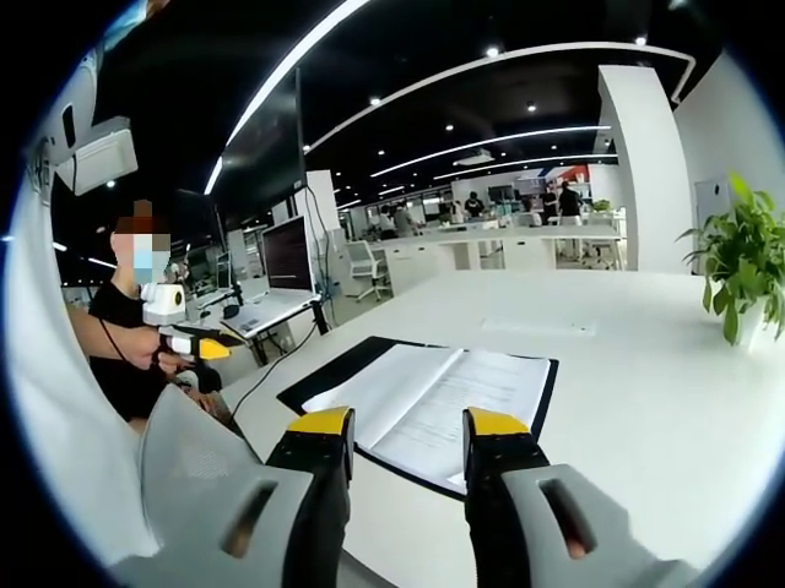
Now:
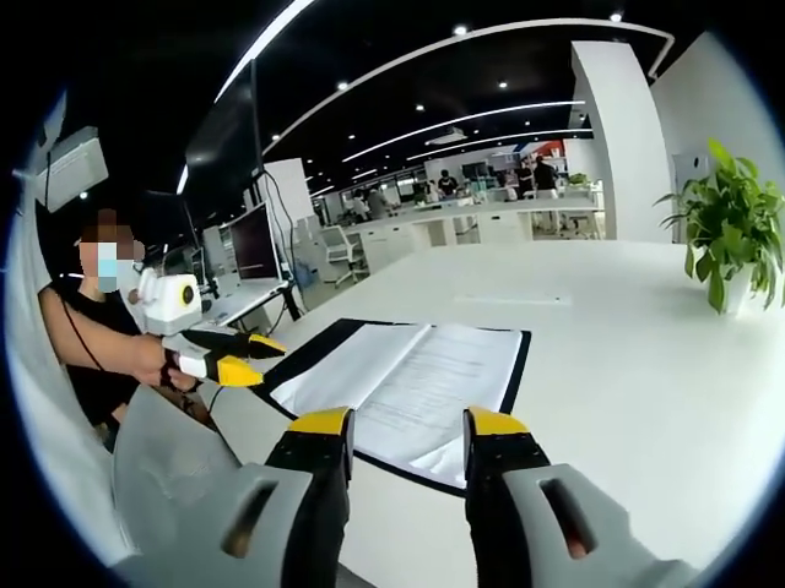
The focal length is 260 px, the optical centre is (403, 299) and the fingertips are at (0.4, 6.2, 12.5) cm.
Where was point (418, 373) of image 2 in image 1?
[452, 394]
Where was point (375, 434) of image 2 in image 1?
[412, 451]
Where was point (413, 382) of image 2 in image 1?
[448, 403]
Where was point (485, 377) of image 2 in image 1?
[516, 402]
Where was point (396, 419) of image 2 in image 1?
[432, 438]
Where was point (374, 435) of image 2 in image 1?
[411, 452]
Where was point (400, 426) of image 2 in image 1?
[436, 445]
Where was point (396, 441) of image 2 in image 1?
[432, 458]
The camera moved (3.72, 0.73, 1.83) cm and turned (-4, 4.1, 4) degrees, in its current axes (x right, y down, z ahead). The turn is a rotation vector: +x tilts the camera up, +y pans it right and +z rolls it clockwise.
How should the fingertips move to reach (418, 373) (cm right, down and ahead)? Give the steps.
Match in image 1: (452, 394)
Lens distortion: too large to triangulate
Estimated depth ≈ 38.5 cm
Right of the camera ≈ 2.3 cm
Down from the camera ≈ 11.3 cm
From the fingertips = (right, down, depth) − fingertips = (2.3, 11.3, 38.5) − (0.4, 6.2, 12.5) = (1.9, 5.1, 26.0) cm
If I closed now, would that point be between the fingertips? no
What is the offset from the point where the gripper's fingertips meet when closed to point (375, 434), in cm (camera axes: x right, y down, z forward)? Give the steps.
Match in image 1: (412, 451)
Lens distortion: too large to triangulate
Estimated depth ≈ 29.0 cm
Right of the camera ≈ -3.5 cm
Down from the camera ≈ 16.8 cm
From the fingertips = (right, down, depth) − fingertips = (-3.5, 16.8, 29.0) − (0.4, 6.2, 12.5) = (-3.9, 10.6, 16.5) cm
If I closed now, would that point be between the fingertips? no
